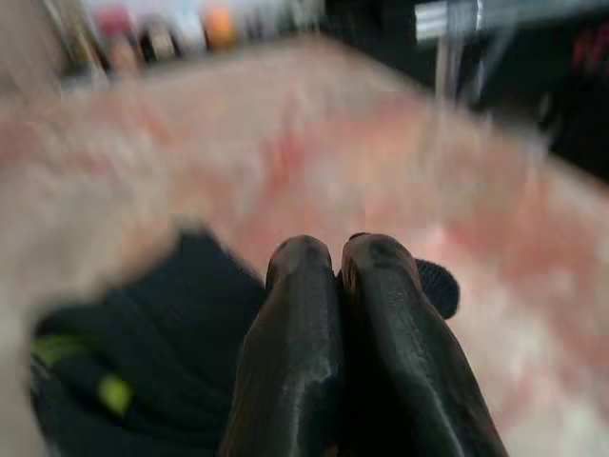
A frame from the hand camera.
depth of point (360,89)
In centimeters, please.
58.4

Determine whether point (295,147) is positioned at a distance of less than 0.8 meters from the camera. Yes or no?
yes

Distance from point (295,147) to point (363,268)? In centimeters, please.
39.8

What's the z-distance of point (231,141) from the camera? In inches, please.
18.9

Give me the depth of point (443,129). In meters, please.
0.469

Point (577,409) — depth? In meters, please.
0.206

